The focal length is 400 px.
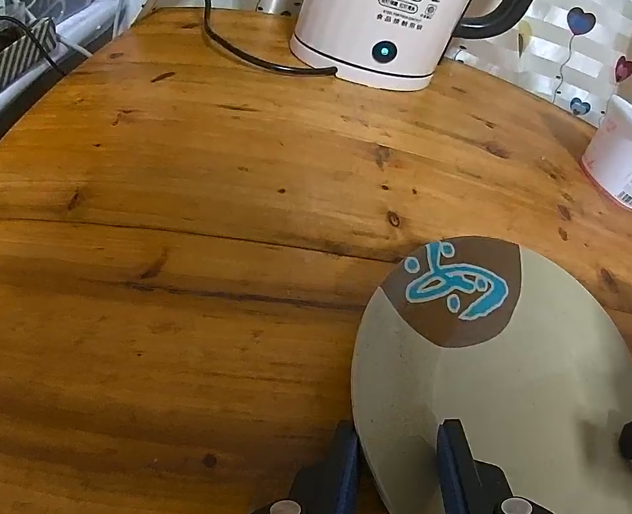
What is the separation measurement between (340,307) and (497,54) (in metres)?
0.469

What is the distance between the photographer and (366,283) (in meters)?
0.185

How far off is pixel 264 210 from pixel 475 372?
0.127 meters

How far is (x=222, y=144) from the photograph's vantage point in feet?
0.766

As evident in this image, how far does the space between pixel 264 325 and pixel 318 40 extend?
10.64 inches

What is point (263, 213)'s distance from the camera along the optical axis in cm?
20.2

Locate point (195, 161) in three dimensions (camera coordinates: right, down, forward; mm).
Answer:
(-69, -55, 219)

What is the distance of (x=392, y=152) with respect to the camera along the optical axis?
264 mm

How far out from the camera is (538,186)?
29.3 centimetres

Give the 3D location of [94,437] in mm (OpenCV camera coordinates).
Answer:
(-84, 59, 118)

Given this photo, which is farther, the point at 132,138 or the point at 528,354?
the point at 132,138

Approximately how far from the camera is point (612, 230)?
0.288 m

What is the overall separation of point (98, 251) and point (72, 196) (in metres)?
0.047

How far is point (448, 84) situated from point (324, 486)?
415 mm

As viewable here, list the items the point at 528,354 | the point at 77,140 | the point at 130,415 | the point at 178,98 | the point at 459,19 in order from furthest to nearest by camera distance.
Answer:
the point at 459,19, the point at 178,98, the point at 77,140, the point at 528,354, the point at 130,415

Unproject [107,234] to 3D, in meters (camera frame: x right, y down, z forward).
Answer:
(-0.101, -0.015, 0.175)

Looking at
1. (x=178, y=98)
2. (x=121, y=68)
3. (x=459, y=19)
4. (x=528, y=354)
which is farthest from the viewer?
(x=459, y=19)

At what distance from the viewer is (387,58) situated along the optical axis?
31.2 cm

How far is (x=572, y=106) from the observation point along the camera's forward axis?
53.2 cm

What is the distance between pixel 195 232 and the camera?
0.609ft

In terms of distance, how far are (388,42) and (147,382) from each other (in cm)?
30.2

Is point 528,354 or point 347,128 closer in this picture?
point 528,354

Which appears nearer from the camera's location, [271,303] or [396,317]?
[396,317]
